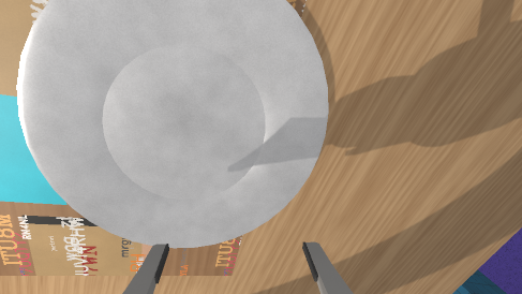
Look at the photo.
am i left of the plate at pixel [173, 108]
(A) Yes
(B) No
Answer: B
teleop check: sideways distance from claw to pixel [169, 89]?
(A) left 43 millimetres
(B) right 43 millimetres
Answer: A
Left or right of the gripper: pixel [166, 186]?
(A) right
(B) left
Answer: B
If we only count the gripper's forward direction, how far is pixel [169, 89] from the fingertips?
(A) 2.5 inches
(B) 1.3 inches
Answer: A
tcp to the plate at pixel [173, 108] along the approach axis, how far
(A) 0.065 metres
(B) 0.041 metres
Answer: A
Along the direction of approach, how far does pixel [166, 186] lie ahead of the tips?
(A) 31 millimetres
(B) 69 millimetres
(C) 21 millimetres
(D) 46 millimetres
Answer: B
